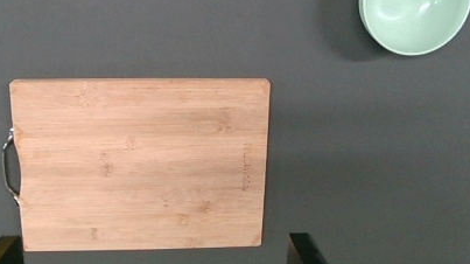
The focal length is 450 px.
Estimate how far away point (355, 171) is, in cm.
63.6
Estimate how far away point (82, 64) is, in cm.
58.0
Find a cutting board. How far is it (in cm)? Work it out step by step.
Pixel: (140, 164)
Opposite edges: (19, 164), (266, 164)
Size in the image = 266 - 19 = 247 px
Actual size ~ 32.9 cm
Depth = focal length * actual size / size in the image = 450 * 32.9 / 247 = 59.9 cm
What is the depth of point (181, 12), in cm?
57.3
